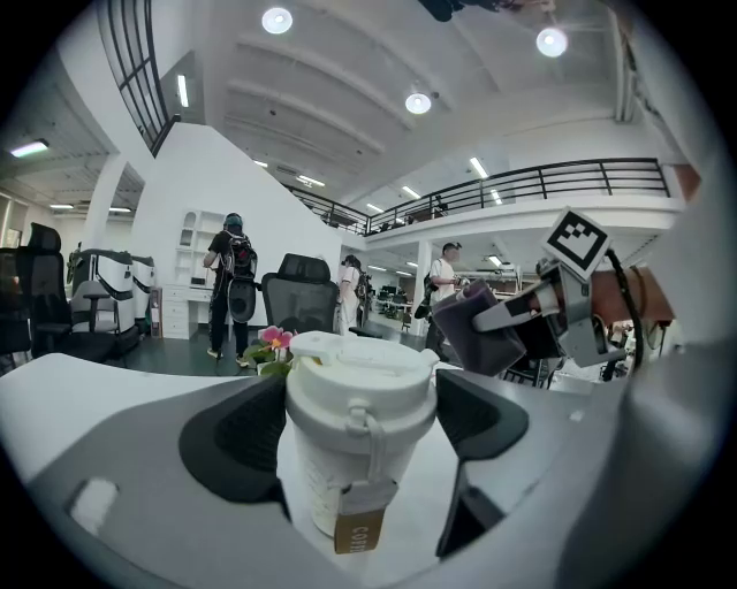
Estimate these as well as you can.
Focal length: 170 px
Q1. how about the drink container at (361,402), is it farther than 0.05 metres from the camera
Answer in JSON.
A1. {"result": true}

Q2. Estimate the distance between the camera and point (340,182). I need it in meters. Answer in JSON.
A2. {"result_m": 7.14}

Q3. Guess how far point (445,175) is from the lens. I need it in meters. Answer in JSON.
A3. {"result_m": 5.41}

